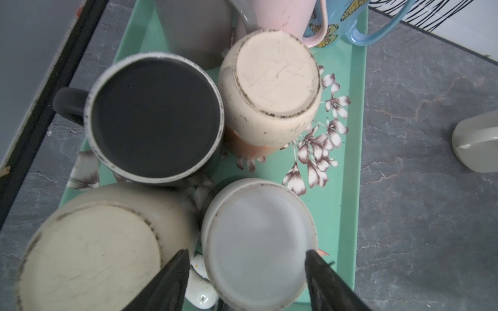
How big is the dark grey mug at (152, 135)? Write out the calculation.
Real size ~ 7.8 cm
Edges: (118, 62), (175, 181)
Apparent size = sqrt((175 - 118)**2 + (181 - 62)**2) = 132 px
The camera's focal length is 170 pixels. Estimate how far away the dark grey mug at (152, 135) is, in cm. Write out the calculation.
Distance from the camera = focal length * real size / apparent size = 170 * 7.8 / 132 = 10.0 cm
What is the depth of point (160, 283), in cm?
6.8
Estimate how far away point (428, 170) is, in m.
0.26
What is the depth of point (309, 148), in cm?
22.8
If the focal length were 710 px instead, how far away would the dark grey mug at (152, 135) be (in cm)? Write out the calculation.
Distance from the camera = focal length * real size / apparent size = 710 * 7.8 / 132 = 42.0 cm
